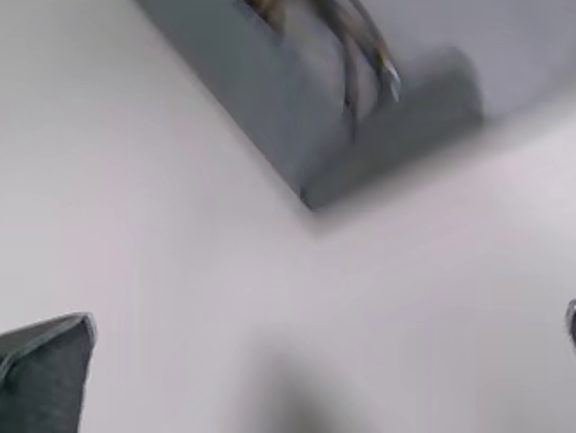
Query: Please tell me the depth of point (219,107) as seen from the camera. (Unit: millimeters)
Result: 230 mm
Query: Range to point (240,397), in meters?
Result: 0.155 m
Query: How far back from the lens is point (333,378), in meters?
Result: 0.158 m
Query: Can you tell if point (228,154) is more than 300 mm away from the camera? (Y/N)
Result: N
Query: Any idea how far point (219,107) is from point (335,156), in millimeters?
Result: 59 mm
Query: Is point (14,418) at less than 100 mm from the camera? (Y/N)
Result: Y
